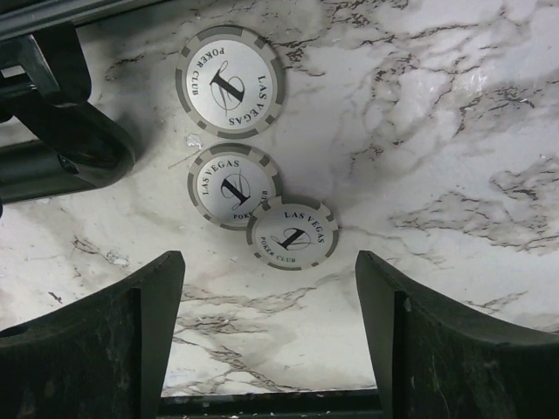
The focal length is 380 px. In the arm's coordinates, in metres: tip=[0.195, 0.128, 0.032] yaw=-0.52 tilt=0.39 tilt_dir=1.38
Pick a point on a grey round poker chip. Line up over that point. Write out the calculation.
Grey round poker chip: pixel (229, 78)
Spot straight below the gripper: (279, 229)
Gap right in the picture ≈ -0.016 m
Gap up in the picture ≈ 0.064 m
Picture right, in the arm's axes = (cos(yaw), sin(yaw)) = (cos(-0.52), sin(-0.52)) = (0.868, -0.497)
Picture up, in the arm's axes = (-sin(yaw), cos(yaw)) = (0.497, 0.868)
Move = gap right · picture right + gap up · picture up = -0.016 · (0.868, -0.497) + 0.064 · (0.497, 0.868) = (0.018, 0.064) m
Goal = tip + move = (0.195, 0.128) + (0.018, 0.064) = (0.213, 0.192) m
Distance to move = √(0.018² + 0.064²) = 0.066 m
Lined up before the move (within 0.02 m)? 0.066 ≥ 0.02, so no
